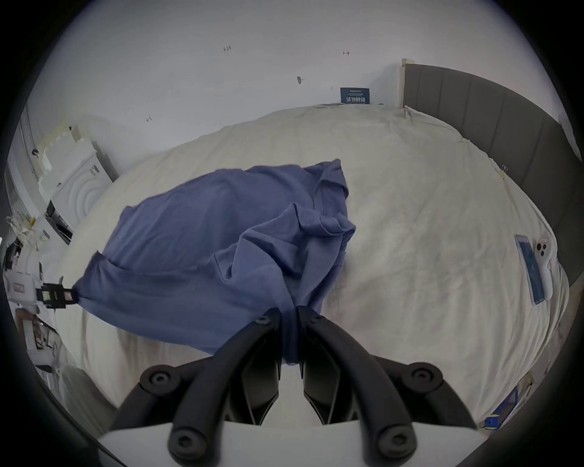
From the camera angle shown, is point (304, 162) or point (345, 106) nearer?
point (304, 162)

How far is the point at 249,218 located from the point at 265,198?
4.1 centimetres

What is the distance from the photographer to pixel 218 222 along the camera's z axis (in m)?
0.254

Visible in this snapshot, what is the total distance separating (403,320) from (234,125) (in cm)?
103.9

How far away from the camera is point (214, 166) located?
42.6 centimetres

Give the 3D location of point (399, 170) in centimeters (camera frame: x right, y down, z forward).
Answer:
(21.8, -13.0, 29.3)

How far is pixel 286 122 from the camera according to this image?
1.963 ft

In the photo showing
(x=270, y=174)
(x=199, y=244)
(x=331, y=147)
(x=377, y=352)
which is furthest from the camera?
(x=331, y=147)

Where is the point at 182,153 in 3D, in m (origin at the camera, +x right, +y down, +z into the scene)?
(-0.505, -0.371, 0.636)

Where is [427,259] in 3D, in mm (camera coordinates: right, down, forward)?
(178, 33, 181)

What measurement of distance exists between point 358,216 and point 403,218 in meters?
0.072

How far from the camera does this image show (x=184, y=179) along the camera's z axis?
0.416 m

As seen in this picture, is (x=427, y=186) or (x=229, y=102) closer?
(x=427, y=186)

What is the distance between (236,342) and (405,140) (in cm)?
55.8

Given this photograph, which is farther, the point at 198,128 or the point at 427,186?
the point at 198,128

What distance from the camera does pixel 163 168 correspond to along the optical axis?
0.557 metres

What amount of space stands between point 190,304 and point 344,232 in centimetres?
21.2

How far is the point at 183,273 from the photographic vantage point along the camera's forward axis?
0.710 feet

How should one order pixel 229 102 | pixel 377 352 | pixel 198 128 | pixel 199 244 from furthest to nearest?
pixel 198 128 > pixel 229 102 > pixel 199 244 > pixel 377 352

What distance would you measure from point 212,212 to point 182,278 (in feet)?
0.388

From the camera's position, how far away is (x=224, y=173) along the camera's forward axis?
0.322 meters

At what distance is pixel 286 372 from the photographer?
0.138 meters

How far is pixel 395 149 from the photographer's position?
1.129 feet
